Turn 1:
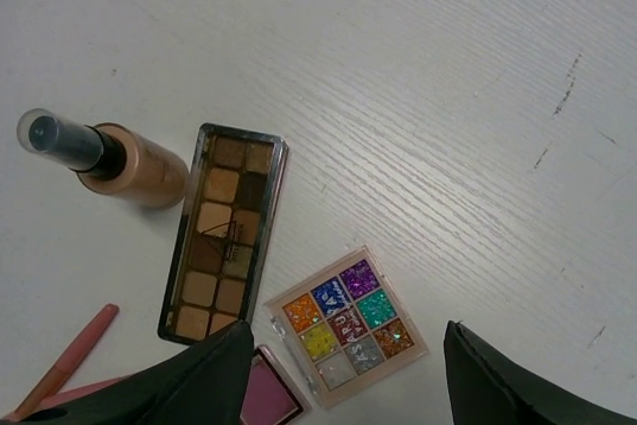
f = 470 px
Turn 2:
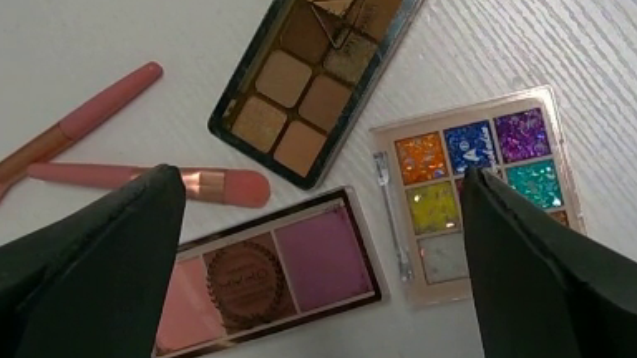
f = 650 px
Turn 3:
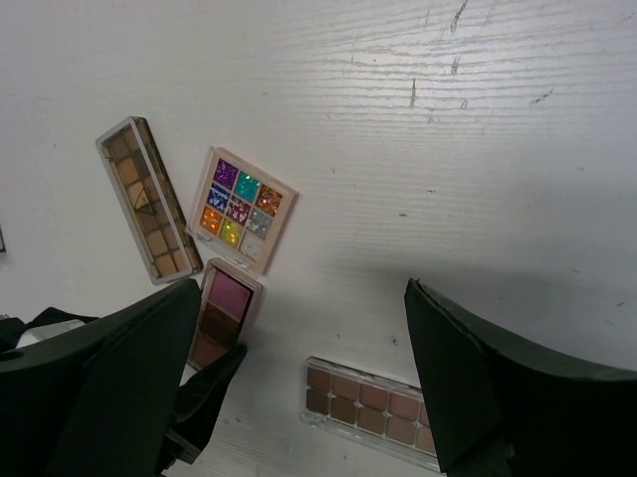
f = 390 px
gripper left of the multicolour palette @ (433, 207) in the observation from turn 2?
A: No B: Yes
B
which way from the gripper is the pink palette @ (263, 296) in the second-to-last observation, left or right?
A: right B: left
B
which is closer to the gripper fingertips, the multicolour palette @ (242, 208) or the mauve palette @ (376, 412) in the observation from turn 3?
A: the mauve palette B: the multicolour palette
B
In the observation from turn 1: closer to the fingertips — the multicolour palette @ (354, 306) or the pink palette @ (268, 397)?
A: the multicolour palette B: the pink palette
A
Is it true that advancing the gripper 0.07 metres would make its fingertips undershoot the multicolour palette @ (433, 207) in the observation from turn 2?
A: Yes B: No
B
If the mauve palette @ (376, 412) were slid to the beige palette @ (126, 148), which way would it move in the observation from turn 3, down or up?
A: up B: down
A
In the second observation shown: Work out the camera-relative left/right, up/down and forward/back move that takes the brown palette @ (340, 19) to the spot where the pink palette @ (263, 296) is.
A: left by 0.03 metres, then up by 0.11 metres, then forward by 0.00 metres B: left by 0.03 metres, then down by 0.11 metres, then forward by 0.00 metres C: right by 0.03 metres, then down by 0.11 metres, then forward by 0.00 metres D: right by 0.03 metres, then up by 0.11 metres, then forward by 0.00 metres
B
